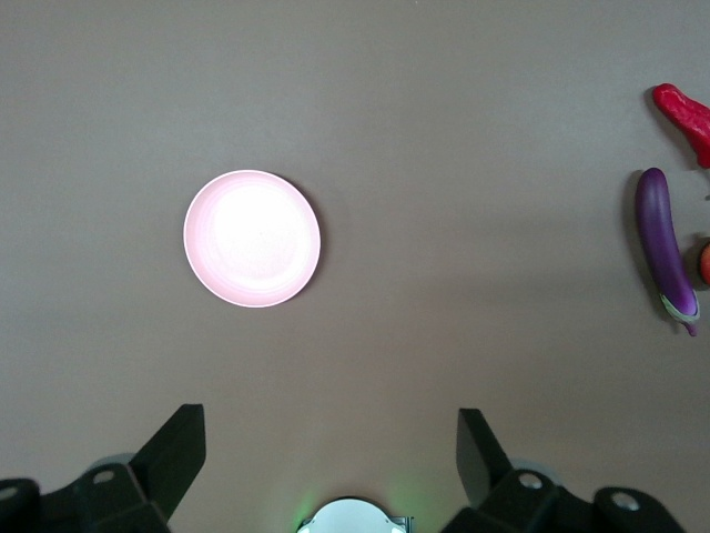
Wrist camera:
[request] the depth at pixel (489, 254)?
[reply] about 0.626 metres
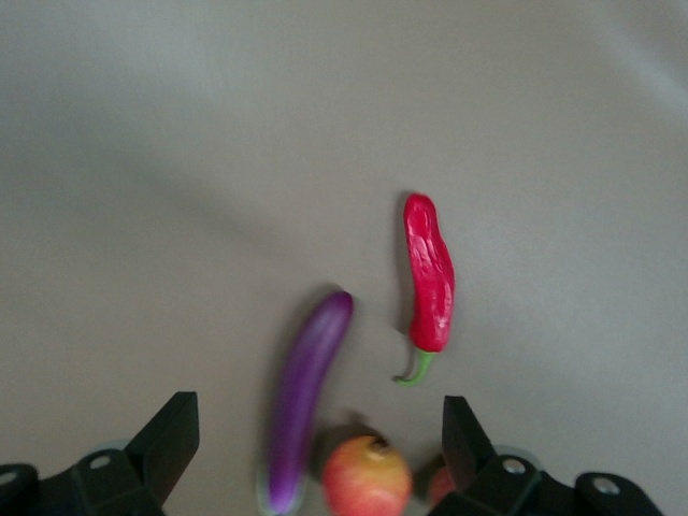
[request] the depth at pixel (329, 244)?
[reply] about 0.370 metres
